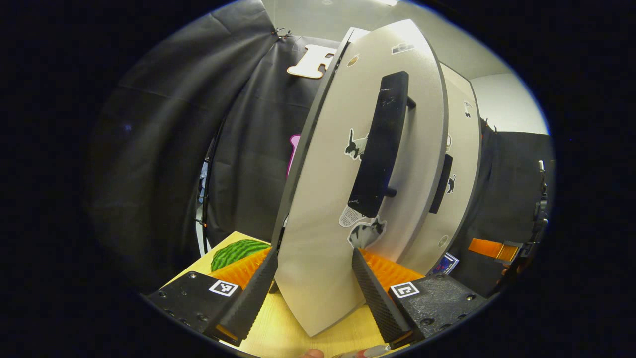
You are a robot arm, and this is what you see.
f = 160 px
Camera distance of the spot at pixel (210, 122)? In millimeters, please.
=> About 450 mm from the camera.
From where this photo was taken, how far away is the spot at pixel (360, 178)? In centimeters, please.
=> Maybe 12.1 cm.
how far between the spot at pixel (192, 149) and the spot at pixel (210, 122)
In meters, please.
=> About 0.136 m apart.
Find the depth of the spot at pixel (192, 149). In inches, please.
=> The camera is 16.4 in from the spot at pixel (192, 149).
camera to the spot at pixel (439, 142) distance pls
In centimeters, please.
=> Around 8.9 cm.
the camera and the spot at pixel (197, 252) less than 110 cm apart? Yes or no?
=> Yes
